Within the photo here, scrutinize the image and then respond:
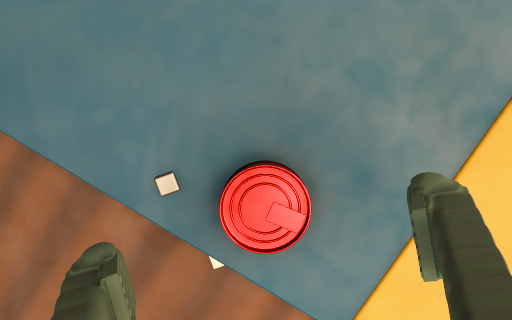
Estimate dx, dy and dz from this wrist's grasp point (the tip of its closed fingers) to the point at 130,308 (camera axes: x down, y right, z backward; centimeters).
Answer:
(2.1, -6.1, 3.4)

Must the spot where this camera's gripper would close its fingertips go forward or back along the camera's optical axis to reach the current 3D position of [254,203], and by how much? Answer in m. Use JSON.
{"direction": "forward", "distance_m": 0.074}

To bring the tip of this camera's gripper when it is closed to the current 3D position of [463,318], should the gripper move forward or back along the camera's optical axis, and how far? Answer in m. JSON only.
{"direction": "back", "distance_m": 0.118}

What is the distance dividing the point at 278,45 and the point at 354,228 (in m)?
0.137

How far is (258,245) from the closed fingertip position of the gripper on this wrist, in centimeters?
8.0

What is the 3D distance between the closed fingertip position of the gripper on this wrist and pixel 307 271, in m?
0.106

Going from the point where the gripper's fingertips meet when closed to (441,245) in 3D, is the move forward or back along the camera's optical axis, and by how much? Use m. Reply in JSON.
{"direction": "back", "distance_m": 0.074}

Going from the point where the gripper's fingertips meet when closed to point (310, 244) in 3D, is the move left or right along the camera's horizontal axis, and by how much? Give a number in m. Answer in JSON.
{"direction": "right", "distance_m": 0.032}

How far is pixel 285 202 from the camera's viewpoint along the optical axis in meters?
0.303

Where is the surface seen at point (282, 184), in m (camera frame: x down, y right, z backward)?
(0.016, 0.018, -0.301)

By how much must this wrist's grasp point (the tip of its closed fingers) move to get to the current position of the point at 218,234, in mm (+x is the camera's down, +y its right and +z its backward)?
(9, -33, -90)

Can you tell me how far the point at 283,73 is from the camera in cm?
30.3

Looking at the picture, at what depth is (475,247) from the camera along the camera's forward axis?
5.73 inches

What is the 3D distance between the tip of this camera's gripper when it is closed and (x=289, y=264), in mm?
101

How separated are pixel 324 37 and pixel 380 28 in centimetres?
3.7

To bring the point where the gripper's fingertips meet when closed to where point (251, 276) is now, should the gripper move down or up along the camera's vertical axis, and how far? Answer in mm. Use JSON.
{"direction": "down", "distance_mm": 40}

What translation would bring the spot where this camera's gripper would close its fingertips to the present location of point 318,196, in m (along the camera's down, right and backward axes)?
(-0.018, 0.037, -0.086)

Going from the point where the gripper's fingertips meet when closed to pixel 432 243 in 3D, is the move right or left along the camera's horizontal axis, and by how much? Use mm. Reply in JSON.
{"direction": "right", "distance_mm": 66}

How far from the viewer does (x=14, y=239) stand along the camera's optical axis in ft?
1.070

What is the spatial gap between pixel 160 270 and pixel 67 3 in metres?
0.193
